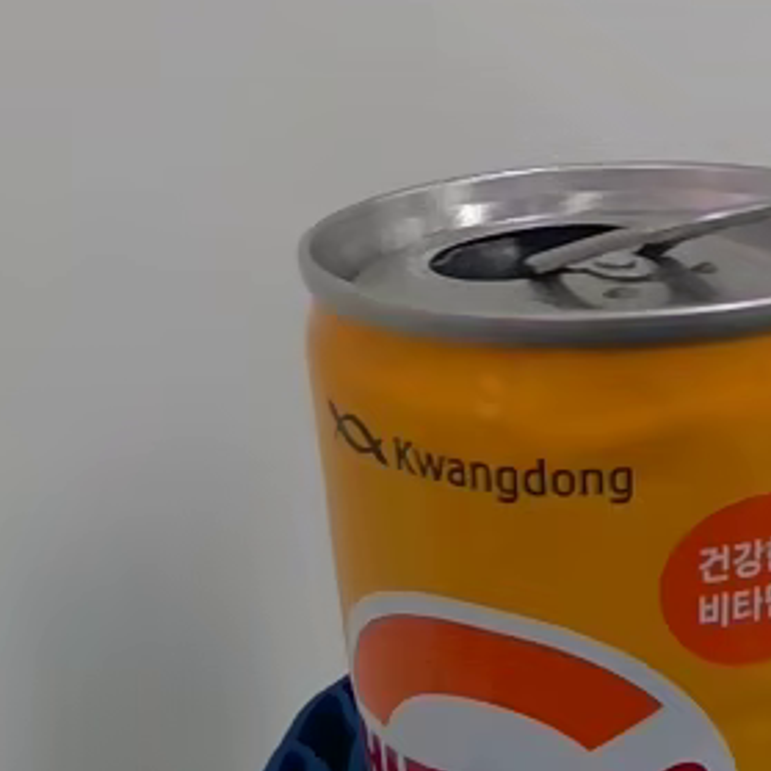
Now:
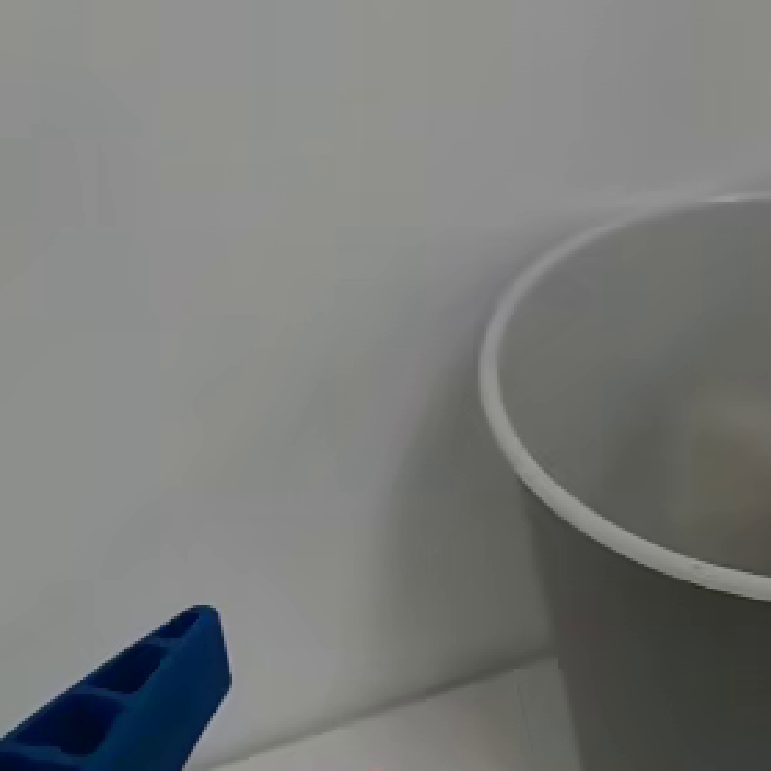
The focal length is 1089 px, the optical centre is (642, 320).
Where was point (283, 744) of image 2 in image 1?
out of view
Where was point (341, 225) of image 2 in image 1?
out of view
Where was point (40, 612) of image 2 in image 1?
out of view
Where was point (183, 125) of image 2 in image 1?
out of view
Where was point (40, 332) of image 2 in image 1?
out of view
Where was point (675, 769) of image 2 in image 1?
out of view
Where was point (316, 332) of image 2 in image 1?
out of view
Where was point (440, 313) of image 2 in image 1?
out of view
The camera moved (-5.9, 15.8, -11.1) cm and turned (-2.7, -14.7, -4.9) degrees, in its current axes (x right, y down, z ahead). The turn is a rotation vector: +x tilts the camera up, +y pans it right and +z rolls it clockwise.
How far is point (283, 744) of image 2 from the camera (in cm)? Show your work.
Match in image 1: out of view, so can't triangulate
Depth by eye ≈ 48.9 cm
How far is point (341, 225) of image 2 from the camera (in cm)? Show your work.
Match in image 1: out of view, so can't triangulate
Depth by eye ≈ 37.3 cm
